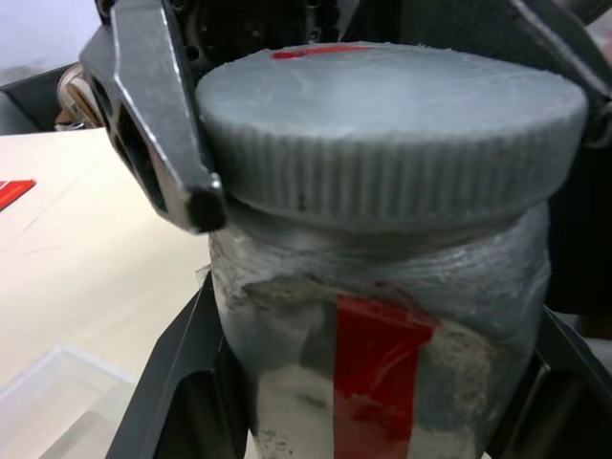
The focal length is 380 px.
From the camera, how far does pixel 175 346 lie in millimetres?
62

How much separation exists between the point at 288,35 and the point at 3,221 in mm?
475

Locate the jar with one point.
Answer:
(382, 315)

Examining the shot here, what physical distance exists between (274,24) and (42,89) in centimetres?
102.8

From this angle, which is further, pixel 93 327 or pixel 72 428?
pixel 93 327

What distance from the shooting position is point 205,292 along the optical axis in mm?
72

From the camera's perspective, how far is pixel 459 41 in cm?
6.7

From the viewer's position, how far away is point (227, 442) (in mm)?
63

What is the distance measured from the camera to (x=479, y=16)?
61 millimetres

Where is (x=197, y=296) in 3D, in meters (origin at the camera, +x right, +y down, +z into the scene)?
(-0.020, 0.013, 0.071)

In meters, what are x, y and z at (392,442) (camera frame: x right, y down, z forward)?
(0.014, 0.034, 0.058)

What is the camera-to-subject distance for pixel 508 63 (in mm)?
55

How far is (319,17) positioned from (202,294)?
70 mm

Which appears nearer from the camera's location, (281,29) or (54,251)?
(281,29)

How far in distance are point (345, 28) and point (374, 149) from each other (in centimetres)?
6.1

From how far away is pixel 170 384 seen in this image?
56 millimetres

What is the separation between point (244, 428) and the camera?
6.8cm

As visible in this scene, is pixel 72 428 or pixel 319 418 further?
pixel 72 428

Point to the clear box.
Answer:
[54, 401]
